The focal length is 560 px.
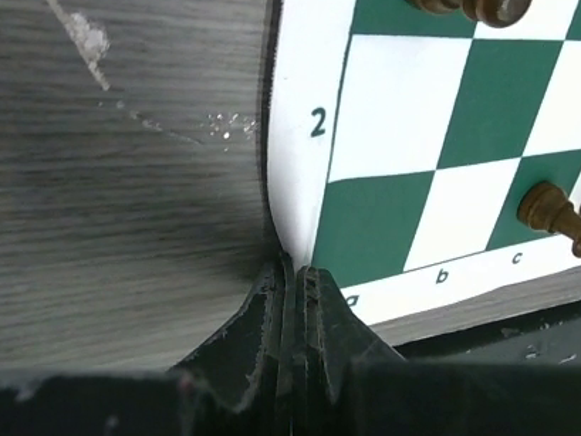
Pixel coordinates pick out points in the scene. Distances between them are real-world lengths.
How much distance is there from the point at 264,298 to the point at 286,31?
55mm

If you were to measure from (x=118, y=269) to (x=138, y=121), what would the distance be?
3.6cm

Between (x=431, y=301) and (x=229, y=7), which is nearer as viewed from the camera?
(x=229, y=7)

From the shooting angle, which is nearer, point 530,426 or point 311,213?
point 530,426

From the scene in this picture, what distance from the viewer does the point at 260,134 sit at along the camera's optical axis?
0.126 meters

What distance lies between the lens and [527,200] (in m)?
0.188

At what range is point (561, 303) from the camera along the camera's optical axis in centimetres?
24.9

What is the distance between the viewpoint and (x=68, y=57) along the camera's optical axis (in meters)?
0.099

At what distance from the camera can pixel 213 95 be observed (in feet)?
0.381

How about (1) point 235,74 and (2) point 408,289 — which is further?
(2) point 408,289

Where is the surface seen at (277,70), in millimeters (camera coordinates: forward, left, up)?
(120, 3, 32)

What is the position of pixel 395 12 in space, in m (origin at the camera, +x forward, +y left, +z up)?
(0.126, -0.024, 0.047)

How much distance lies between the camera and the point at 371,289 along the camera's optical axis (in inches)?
6.92

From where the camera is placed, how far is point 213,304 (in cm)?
14.8

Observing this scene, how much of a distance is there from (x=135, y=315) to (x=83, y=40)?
6.8 cm

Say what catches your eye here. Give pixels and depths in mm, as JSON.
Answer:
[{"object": "thin green-and-white checked mat board", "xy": [399, 107], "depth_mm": 141}]

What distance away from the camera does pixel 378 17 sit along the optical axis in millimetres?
124

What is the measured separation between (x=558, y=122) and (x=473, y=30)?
0.057 meters
